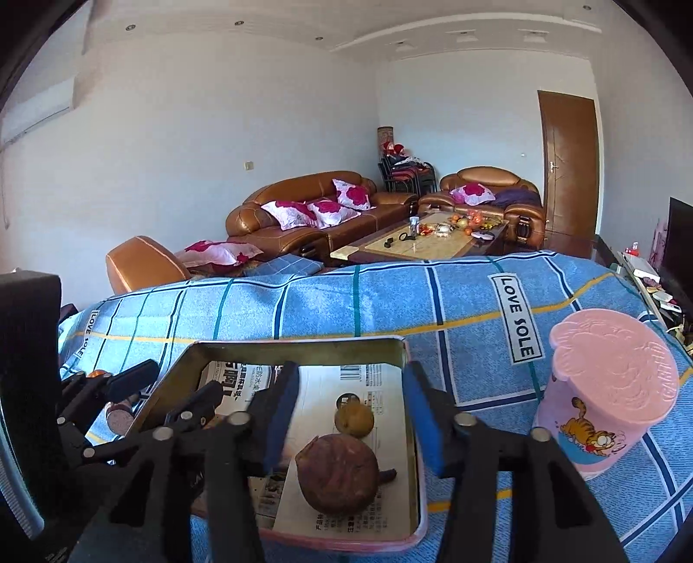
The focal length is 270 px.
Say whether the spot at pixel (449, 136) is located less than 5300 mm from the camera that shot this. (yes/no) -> Yes.
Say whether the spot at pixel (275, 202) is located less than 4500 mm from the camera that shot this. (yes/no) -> Yes.
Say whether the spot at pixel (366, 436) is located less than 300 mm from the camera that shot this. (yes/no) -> Yes.
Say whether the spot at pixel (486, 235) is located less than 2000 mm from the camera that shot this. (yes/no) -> Yes.
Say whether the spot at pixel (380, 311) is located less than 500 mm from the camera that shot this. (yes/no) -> Yes.
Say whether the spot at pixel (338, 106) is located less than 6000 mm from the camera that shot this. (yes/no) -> Yes.
